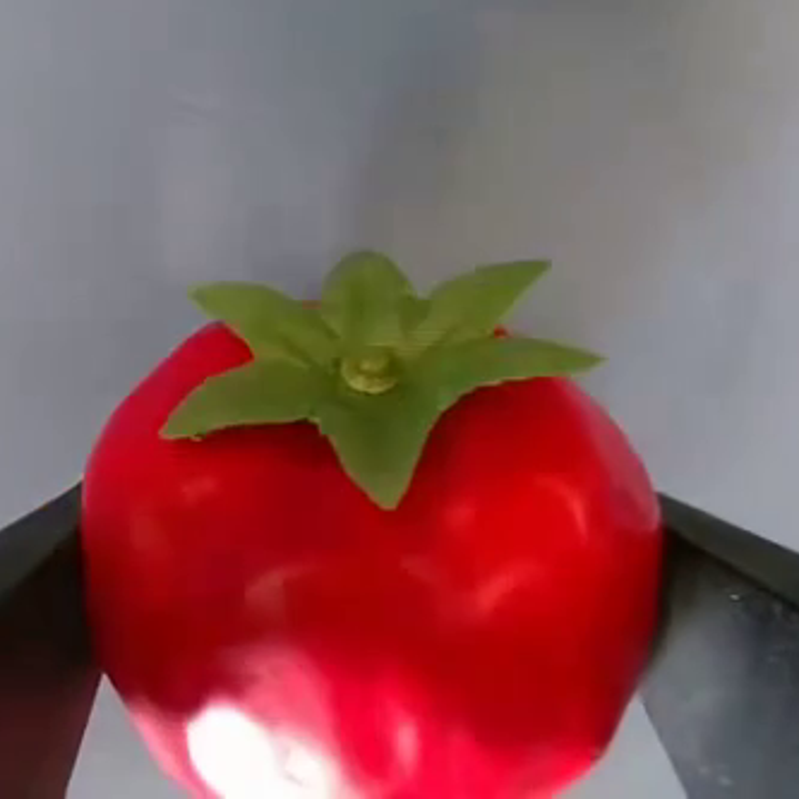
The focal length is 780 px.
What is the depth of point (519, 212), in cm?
12.7
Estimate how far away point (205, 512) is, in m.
0.077
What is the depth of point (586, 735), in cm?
7.8
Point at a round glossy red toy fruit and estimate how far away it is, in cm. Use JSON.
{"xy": [370, 531], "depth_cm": 7.3}
